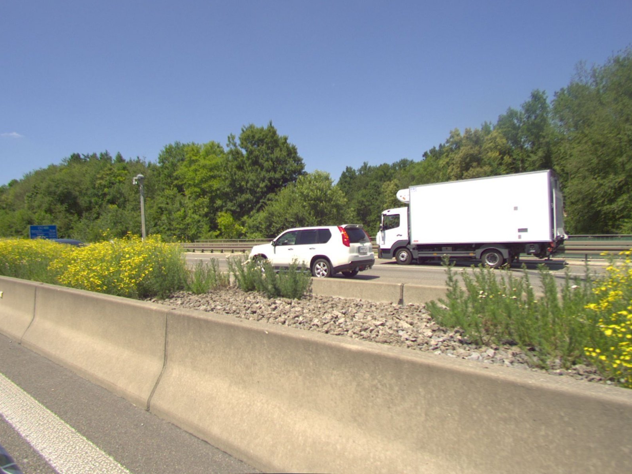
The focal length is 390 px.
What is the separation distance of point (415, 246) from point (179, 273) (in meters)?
6.78

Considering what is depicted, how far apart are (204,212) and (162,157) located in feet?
80.9

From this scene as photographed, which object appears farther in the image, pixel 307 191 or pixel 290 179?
pixel 290 179

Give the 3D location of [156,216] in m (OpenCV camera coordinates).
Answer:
(-25.44, -3.19, 61.10)

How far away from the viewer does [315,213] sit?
100ft

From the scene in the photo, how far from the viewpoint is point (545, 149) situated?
51.7 metres

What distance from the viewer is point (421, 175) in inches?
2781

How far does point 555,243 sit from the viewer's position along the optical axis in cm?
1432

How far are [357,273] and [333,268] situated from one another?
82 cm

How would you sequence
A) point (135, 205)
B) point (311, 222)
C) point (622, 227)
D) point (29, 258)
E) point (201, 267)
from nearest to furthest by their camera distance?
point (201, 267) → point (29, 258) → point (622, 227) → point (311, 222) → point (135, 205)

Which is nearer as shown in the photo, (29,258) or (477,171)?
(29,258)

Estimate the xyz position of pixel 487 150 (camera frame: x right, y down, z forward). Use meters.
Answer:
(24.28, -11.97, 57.82)

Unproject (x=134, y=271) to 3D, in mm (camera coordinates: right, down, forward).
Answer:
(-2448, 457, 5157)

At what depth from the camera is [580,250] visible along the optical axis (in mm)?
15393

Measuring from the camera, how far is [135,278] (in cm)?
517

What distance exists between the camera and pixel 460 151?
55.8 meters

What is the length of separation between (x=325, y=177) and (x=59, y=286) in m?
27.0

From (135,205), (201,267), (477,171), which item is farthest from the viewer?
(135,205)

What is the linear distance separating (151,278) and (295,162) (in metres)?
33.7

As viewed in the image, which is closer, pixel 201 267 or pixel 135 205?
pixel 201 267

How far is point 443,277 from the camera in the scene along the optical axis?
13327 mm

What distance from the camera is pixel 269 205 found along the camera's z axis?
36.1 metres

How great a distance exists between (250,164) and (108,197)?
43.5m
